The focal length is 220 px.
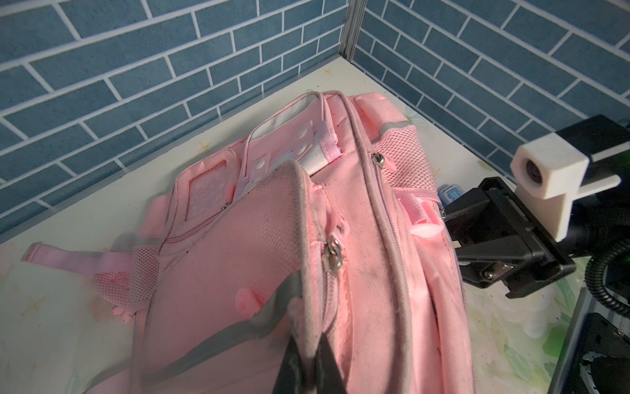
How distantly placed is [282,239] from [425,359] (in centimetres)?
10.3

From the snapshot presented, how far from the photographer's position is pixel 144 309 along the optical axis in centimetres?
30.3

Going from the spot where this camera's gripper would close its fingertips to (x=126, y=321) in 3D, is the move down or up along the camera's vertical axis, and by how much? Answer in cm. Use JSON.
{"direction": "down", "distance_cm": 8.9}

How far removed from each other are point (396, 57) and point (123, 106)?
0.619 meters

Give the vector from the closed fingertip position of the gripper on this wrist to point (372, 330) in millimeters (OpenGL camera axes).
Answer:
(32, 0, -9)

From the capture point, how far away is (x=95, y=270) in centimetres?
32.2

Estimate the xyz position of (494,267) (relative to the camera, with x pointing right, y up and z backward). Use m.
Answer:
(0.162, -0.042, -0.189)

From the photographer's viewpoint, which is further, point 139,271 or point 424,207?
point 139,271

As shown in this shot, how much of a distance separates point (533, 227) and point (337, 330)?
0.208m

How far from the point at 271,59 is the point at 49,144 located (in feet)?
1.371

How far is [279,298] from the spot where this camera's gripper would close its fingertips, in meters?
0.020

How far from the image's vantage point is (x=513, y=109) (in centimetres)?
47.2

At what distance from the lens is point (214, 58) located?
0.410 m

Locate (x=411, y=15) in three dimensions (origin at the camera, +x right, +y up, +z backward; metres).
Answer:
(0.241, 0.428, -0.508)

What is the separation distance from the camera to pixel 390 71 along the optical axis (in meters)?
0.610

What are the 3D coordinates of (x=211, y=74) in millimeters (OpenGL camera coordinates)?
(-184, 253, -427)

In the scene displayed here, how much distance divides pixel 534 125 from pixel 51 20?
2.617 feet

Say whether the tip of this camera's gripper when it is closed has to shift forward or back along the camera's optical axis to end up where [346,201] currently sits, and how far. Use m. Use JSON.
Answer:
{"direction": "forward", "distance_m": 0.063}

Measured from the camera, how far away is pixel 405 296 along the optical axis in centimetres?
11.1

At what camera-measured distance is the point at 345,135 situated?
0.697 ft

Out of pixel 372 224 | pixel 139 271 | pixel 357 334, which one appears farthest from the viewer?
pixel 139 271

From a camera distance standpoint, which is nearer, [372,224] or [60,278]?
[372,224]

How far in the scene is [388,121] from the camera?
218mm

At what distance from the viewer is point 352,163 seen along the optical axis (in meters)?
0.182

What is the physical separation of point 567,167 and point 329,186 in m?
0.147

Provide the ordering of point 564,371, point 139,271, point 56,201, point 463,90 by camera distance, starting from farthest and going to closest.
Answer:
point 463,90 → point 56,201 → point 564,371 → point 139,271

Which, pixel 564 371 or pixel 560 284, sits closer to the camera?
pixel 564 371
